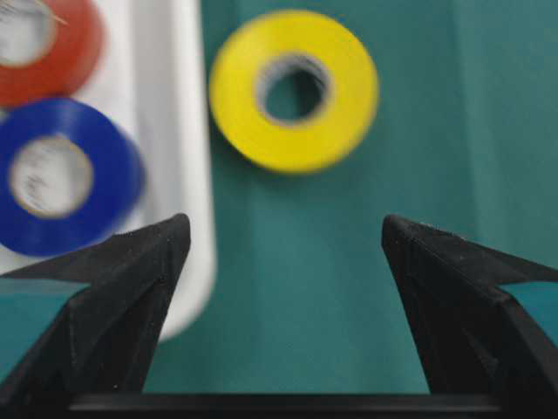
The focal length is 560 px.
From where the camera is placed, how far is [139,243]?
132 mm

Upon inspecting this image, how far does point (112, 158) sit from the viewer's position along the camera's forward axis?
9.59 inches

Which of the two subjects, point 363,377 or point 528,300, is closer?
point 528,300

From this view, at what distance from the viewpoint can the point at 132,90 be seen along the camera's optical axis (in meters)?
0.27

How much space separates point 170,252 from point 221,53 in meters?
0.15

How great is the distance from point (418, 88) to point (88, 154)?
6.09 inches

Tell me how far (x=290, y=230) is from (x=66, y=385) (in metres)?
0.17

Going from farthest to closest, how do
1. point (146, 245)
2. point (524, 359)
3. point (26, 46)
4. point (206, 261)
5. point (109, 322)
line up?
point (26, 46) > point (206, 261) > point (146, 245) > point (109, 322) > point (524, 359)

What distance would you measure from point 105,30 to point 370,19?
0.426 feet

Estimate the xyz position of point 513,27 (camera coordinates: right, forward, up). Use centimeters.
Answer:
(11.6, 26.3, 8.6)

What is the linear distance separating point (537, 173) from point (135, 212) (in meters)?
0.19

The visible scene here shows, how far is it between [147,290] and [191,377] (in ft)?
0.42

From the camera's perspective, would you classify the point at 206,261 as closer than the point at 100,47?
Yes

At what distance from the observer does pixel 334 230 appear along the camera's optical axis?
0.26 meters

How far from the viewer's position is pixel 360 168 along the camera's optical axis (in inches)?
10.28

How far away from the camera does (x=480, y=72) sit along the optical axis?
0.26 metres

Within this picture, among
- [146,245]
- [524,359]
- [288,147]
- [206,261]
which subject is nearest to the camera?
[524,359]

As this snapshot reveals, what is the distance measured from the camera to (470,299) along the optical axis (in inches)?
4.12

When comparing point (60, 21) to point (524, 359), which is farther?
point (60, 21)

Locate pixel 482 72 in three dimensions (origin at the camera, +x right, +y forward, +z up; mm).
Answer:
(100, 262, 64)

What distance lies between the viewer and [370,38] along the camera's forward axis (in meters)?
0.27

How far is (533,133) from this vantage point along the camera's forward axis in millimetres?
257

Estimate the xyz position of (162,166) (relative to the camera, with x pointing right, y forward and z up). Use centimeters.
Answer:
(-5.0, 26.2, 1.9)
